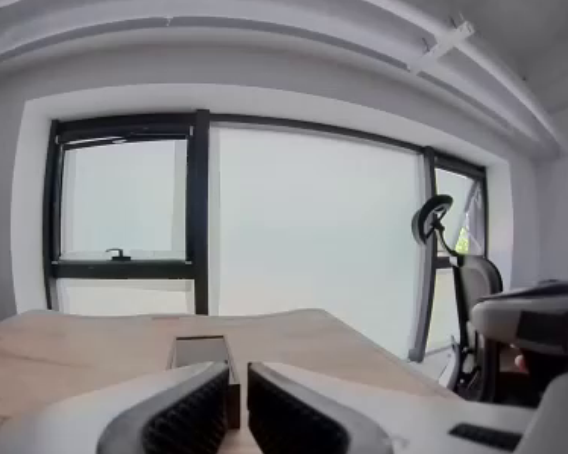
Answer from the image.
How far from the camera would you say the box near [199, 353] is?
[A] 18.4 cm [B] 39.8 cm
-> [B]
If I'm looking through this camera, how far away is the surface at [289, 266]?
[A] 281.5 cm [B] 138.2 cm [C] 67.8 cm
-> [B]
Which one is farther, camera-wise: the surface at [143, 227] or the surface at [302, 353]?
[A] the surface at [302, 353] [B] the surface at [143, 227]
-> [B]
